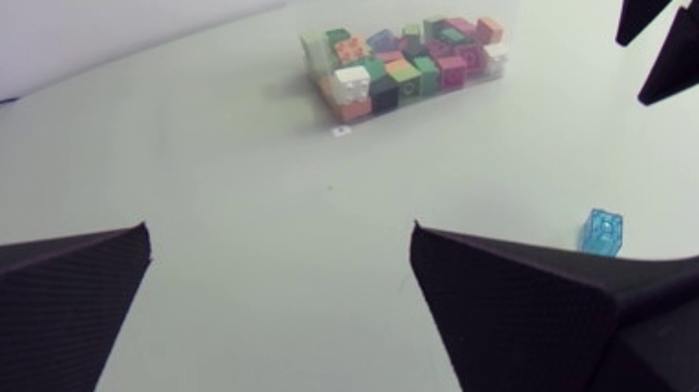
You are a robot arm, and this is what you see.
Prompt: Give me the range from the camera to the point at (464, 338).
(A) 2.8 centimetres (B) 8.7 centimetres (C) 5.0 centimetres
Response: B

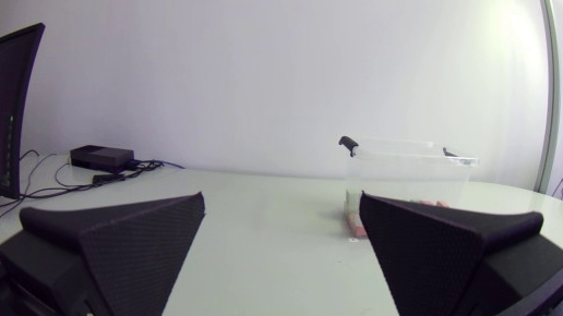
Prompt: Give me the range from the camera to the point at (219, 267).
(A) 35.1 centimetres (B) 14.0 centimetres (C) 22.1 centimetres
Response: A

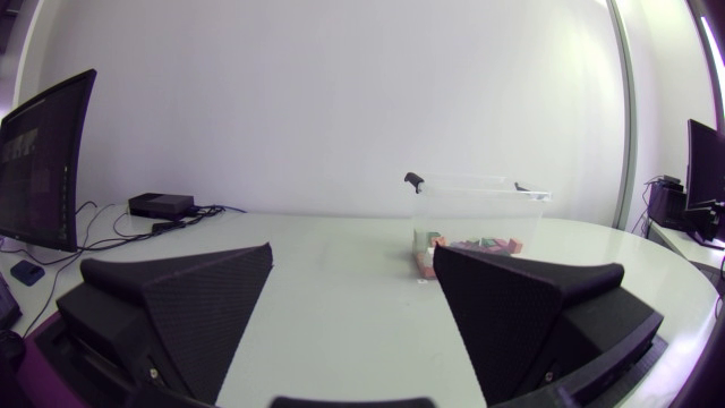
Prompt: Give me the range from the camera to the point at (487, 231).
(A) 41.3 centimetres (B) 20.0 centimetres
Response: A

